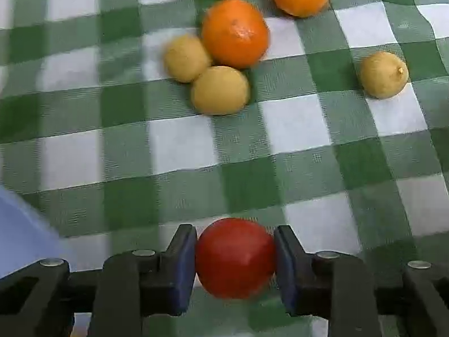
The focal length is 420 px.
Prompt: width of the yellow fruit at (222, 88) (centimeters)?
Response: 3.0 centimeters

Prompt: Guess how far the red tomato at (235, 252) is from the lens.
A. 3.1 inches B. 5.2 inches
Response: B

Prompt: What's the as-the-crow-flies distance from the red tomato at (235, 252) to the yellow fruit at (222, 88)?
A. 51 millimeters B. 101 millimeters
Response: B

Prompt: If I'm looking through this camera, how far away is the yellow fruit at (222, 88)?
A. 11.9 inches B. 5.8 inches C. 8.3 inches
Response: C

